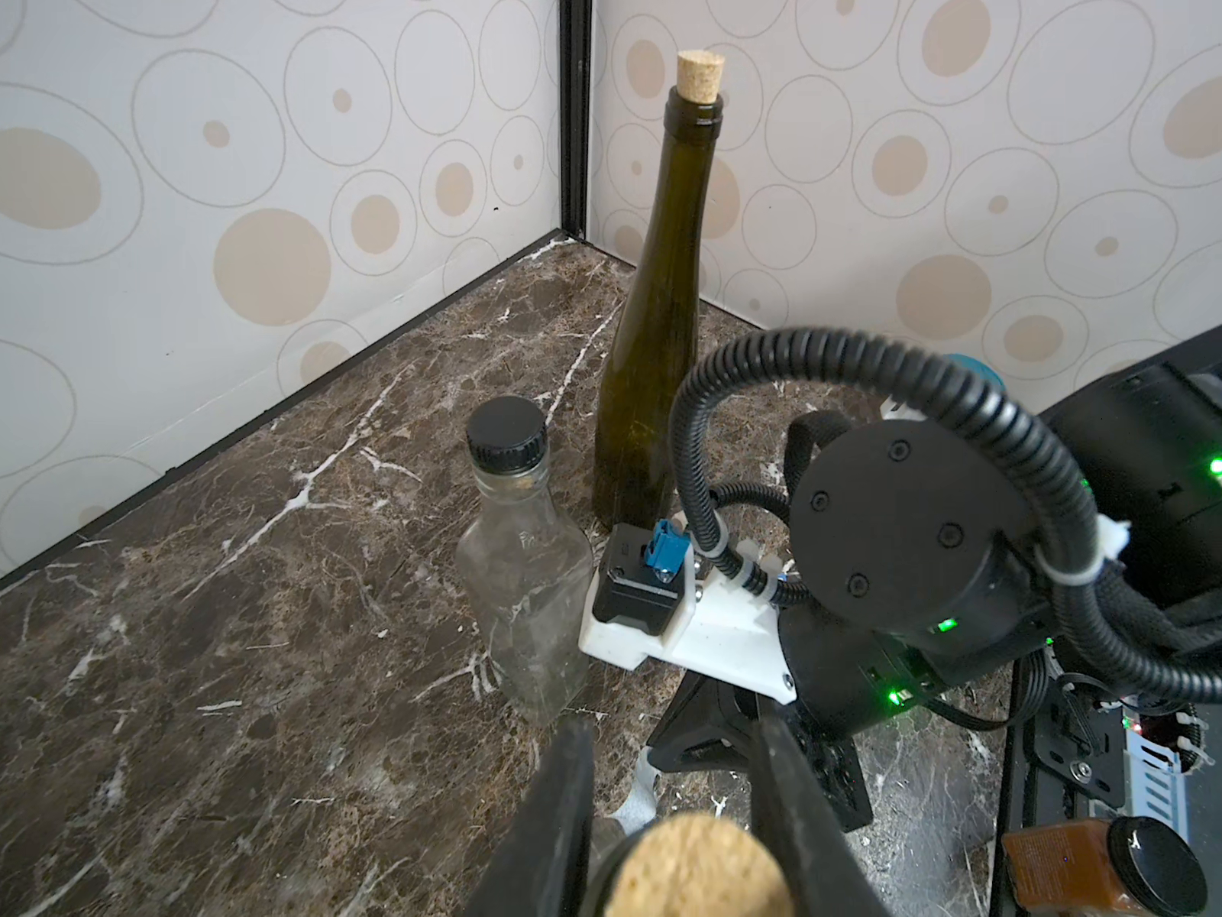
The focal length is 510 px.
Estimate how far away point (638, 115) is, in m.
0.69
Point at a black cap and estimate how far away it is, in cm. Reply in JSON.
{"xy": [509, 425], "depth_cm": 18.8}
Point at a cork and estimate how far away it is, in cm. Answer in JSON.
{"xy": [697, 867], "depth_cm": 6.2}
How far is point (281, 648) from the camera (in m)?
0.38
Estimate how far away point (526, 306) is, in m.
0.66
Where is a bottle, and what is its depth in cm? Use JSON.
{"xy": [524, 552], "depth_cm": 22.9}
